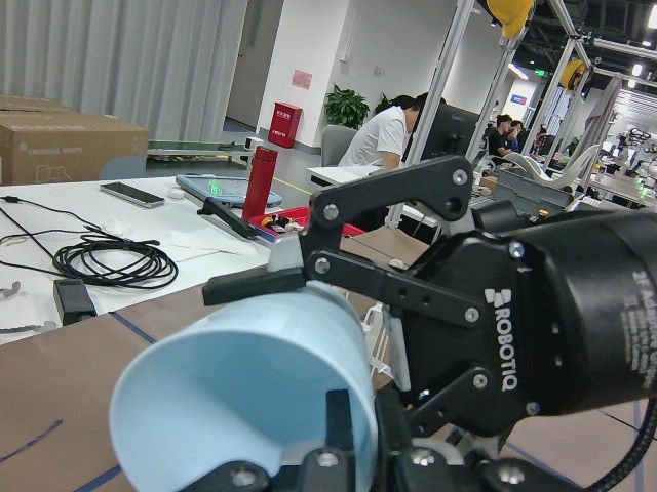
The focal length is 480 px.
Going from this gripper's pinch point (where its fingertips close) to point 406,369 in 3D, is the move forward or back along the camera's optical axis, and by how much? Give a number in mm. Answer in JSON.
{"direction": "forward", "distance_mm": 21}

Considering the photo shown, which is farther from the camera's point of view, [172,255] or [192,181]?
[192,181]

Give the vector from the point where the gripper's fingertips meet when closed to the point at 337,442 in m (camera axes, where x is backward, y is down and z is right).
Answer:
(0.037, -0.007, -0.011)

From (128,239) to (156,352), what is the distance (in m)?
1.008

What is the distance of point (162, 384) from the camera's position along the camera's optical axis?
0.164 meters

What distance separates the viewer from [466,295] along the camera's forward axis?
17.7 centimetres

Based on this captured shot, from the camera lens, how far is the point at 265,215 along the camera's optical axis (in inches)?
54.30

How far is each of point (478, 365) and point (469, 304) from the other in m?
0.025

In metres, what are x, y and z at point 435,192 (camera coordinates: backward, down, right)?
(-0.174, -0.020, 0.038)

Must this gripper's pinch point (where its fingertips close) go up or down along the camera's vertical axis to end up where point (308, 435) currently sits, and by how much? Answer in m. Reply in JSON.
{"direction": "down", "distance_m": 0.020}

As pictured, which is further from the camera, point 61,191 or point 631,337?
point 61,191

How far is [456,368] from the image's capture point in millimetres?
182

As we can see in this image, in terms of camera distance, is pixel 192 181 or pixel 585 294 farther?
pixel 192 181

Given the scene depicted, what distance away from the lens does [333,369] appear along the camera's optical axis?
141 millimetres

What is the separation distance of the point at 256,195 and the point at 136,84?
3.104m

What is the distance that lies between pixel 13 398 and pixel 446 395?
0.511 metres

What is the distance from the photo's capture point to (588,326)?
0.160 metres

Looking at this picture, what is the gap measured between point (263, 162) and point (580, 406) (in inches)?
47.70

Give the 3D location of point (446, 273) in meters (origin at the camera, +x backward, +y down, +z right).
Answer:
(-0.179, 0.009, 0.043)

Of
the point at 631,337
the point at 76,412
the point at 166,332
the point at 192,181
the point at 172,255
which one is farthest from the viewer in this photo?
the point at 192,181

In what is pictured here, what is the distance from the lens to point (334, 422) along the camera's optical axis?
0.134m

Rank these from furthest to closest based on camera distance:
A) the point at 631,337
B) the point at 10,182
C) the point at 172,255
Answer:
the point at 10,182 > the point at 172,255 > the point at 631,337

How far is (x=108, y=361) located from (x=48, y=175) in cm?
251.3

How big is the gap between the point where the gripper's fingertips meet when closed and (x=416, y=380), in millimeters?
31

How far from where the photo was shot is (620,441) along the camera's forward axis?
2.447ft

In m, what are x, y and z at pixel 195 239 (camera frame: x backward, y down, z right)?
(-1.184, -0.021, -0.337)

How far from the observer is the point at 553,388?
6.85 inches
